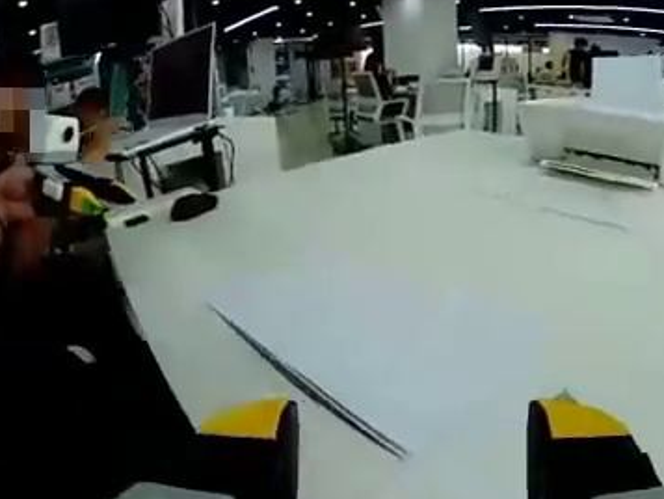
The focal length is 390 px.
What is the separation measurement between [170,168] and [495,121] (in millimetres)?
3139

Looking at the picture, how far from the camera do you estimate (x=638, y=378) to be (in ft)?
0.732

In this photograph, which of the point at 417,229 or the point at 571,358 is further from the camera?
the point at 417,229

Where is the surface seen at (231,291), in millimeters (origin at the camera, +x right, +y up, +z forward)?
(-117, -48, 443)

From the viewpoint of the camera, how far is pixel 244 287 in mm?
448

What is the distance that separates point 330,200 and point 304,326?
0.380 meters

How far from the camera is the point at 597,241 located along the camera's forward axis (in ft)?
1.430

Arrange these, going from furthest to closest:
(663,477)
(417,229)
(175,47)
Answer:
(175,47) → (417,229) → (663,477)

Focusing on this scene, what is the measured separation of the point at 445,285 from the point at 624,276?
0.211 metres

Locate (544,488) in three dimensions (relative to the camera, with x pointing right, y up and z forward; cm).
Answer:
(4.3, -5.4, 6.5)

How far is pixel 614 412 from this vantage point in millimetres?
205

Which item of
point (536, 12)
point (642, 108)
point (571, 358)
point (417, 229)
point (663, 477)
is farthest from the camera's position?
point (536, 12)

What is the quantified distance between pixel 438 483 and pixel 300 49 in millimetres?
5859

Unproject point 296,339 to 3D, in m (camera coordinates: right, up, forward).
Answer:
(-0.034, -0.081, 0.349)

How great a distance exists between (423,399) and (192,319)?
25.5 cm

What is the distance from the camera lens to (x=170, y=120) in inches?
39.10

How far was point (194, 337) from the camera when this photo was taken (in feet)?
1.203

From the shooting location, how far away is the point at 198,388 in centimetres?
30.1

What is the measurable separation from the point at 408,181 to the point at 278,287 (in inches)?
16.99

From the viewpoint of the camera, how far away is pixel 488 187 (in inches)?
27.19

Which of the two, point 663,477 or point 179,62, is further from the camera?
point 179,62

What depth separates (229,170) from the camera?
2.257 metres
